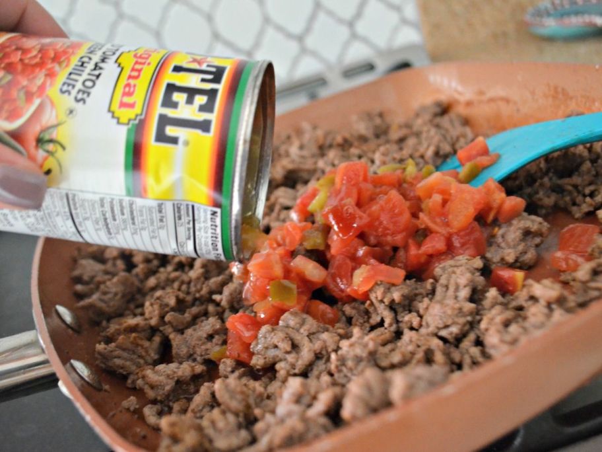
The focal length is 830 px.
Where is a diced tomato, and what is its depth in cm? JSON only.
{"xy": [389, 221], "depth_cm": 32.3}
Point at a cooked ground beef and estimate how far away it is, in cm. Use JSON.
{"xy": [517, 242], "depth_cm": 31.7}
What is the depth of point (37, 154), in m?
0.269
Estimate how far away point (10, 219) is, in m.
0.292
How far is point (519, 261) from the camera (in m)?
0.316
